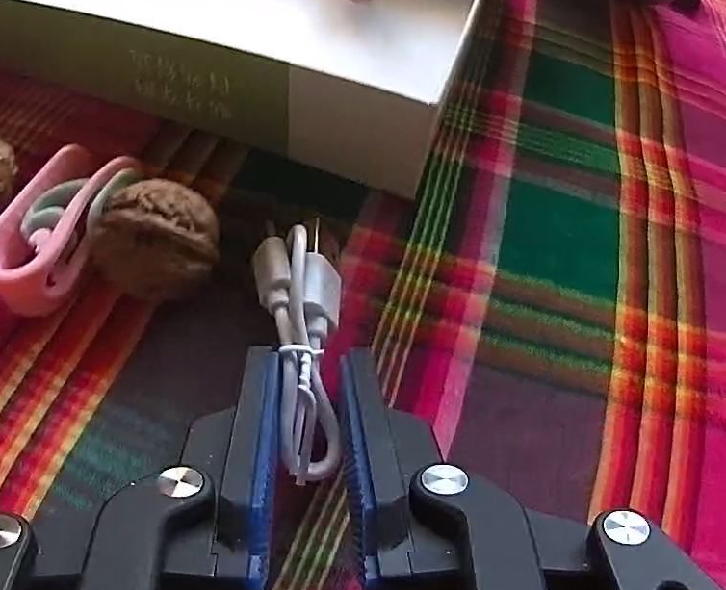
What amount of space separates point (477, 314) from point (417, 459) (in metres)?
0.061

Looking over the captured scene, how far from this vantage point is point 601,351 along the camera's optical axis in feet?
0.470

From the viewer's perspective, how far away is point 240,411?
0.099 metres

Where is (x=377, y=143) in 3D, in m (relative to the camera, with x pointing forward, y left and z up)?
(0.150, -0.004, 0.039)

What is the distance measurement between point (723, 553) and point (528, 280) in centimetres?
9.1

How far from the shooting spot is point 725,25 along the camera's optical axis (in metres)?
0.258

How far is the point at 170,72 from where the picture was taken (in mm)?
151

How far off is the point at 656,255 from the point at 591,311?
3.4 centimetres

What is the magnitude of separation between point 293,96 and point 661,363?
0.394 ft

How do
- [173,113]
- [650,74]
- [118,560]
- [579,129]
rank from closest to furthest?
1. [118,560]
2. [173,113]
3. [579,129]
4. [650,74]

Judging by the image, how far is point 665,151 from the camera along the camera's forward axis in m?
0.188

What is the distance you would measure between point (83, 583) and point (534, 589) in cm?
5.4

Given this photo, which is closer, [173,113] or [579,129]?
[173,113]

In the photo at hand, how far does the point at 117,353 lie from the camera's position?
0.422 ft

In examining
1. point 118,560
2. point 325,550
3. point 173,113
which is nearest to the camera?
point 118,560

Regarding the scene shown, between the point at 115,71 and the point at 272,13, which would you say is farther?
the point at 272,13

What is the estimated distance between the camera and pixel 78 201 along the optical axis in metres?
0.128

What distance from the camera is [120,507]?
2.91 inches

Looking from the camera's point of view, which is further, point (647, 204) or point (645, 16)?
point (645, 16)

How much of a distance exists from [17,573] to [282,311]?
80 mm

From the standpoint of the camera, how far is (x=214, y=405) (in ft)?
0.413

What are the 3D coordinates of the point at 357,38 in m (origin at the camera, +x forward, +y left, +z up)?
(0.198, 0.001, 0.091)

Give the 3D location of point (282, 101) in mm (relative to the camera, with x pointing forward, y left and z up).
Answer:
(148, 21, 50)
